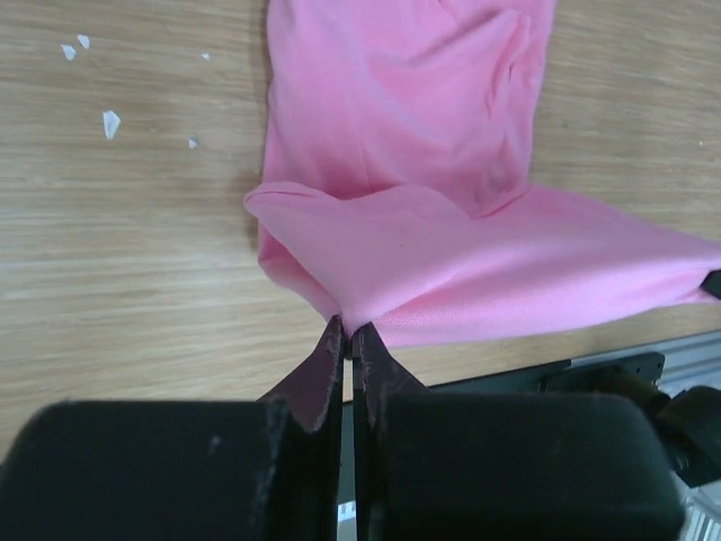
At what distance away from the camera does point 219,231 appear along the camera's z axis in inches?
12.09

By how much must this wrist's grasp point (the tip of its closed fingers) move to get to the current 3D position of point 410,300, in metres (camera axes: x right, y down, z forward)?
(0.020, -0.009, 0.004)

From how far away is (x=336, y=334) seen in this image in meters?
0.126

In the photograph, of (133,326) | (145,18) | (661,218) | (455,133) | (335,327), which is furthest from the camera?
(661,218)

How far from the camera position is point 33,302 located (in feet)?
0.898

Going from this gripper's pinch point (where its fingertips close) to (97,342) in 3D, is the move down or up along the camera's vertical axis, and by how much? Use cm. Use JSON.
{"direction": "down", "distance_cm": 2.8}

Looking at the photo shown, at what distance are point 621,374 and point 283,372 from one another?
1.279ft

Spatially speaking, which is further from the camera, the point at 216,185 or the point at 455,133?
the point at 455,133

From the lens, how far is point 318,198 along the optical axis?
0.287m

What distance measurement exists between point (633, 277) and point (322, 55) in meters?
0.226

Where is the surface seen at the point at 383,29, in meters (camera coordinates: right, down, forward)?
(0.015, -0.170, 0.307)

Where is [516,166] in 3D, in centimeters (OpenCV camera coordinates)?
(13.2, -9.1, 37.6)

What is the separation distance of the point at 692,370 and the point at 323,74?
0.633m

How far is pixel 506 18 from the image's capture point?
13.15 inches

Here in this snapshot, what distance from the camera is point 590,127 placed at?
1.363ft

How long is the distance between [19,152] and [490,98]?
1.063 ft

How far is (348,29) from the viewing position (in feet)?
0.966

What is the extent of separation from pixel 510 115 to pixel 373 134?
0.417ft

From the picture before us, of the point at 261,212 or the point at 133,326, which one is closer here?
the point at 261,212

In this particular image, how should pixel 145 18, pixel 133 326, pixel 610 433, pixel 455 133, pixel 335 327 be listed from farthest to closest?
pixel 455 133 → pixel 133 326 → pixel 145 18 → pixel 335 327 → pixel 610 433

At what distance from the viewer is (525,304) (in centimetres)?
17.6

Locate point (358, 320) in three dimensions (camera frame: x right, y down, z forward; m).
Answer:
(-0.001, 0.015, 0.138)

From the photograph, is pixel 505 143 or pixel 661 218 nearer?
pixel 505 143

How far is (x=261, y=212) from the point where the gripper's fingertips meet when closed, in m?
0.139

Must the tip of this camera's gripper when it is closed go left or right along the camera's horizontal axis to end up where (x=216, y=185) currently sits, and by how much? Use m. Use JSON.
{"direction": "left", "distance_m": 0.094}

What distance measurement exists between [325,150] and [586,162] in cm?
27.0

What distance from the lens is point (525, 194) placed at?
0.364m
